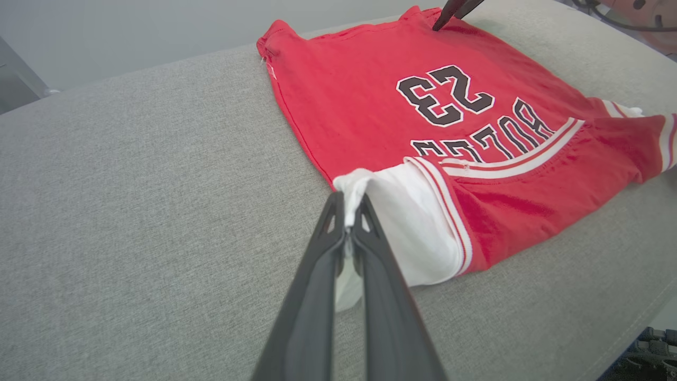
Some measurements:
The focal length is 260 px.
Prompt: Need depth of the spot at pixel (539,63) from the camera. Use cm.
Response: 34.5 cm

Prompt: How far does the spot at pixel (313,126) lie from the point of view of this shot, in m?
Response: 0.252 m

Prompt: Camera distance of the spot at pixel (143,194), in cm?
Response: 20.7 cm

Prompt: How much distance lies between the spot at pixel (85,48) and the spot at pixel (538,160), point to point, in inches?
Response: 28.8 in

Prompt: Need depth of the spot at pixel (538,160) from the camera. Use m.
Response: 0.235 m

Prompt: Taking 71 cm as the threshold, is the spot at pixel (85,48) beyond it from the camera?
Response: no

